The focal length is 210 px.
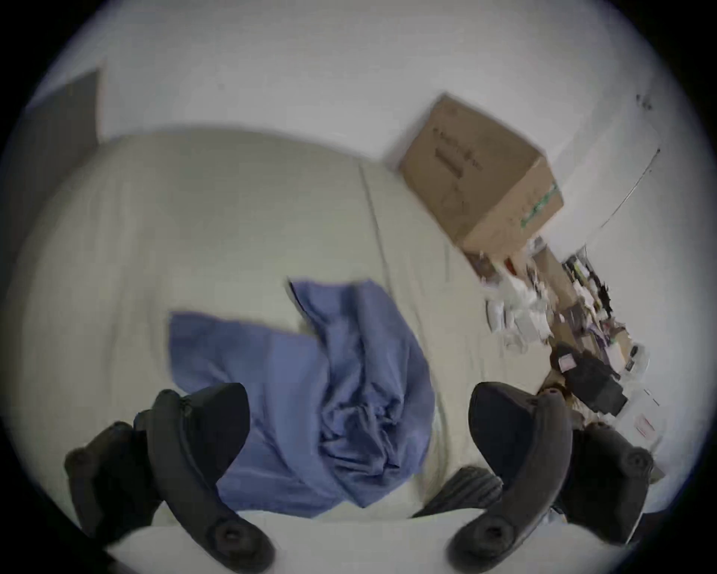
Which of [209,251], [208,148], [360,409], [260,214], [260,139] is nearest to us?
[360,409]

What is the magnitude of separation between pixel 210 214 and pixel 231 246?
0.357ft

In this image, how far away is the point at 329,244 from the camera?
1.481 ft

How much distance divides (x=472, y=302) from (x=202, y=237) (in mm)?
709

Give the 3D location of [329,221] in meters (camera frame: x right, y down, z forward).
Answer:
(-0.072, -0.162, 0.500)

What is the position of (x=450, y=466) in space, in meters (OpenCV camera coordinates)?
(0.164, 0.320, 0.269)

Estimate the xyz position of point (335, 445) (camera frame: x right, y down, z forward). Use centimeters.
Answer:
(-3.0, 20.3, 22.5)

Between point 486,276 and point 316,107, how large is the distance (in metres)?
0.986

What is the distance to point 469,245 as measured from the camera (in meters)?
0.761

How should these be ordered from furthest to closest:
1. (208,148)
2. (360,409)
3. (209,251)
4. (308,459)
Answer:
(208,148) → (209,251) → (360,409) → (308,459)

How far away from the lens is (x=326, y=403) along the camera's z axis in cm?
25.7

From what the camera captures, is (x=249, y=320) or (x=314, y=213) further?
(x=314, y=213)

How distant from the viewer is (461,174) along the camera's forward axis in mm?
709

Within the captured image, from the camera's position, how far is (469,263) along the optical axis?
2.463ft

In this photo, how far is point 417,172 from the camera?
91.3 centimetres

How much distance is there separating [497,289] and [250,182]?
94.6cm

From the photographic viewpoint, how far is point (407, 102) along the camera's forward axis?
2.379 feet

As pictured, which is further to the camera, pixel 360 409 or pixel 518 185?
pixel 518 185

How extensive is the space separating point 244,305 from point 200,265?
0.363 ft

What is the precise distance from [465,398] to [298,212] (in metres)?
0.554

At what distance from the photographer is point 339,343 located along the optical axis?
0.310m

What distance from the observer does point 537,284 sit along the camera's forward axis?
101.1 cm

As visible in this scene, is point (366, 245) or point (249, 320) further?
point (366, 245)
